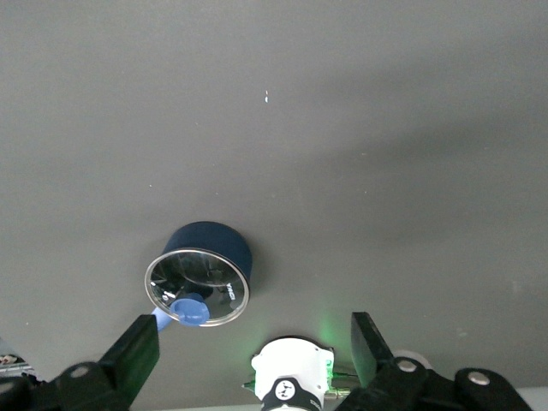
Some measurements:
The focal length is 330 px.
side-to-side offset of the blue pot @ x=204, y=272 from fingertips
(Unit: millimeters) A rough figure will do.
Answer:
left by 103 mm
